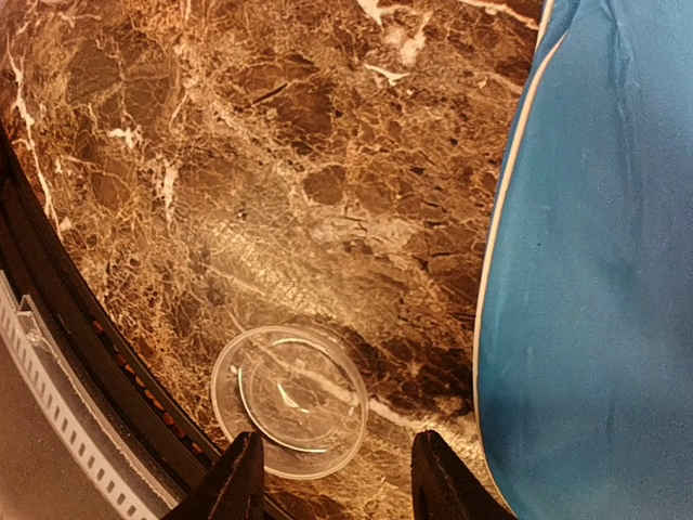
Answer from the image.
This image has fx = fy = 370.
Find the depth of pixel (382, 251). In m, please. 0.136 metres
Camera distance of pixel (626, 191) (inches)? 3.8 inches
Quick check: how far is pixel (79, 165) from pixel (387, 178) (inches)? 7.2 inches
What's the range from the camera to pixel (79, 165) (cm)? 18.3 centimetres
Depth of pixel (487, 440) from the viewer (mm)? 114 millimetres
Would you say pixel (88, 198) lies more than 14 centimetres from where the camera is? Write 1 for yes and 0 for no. 1
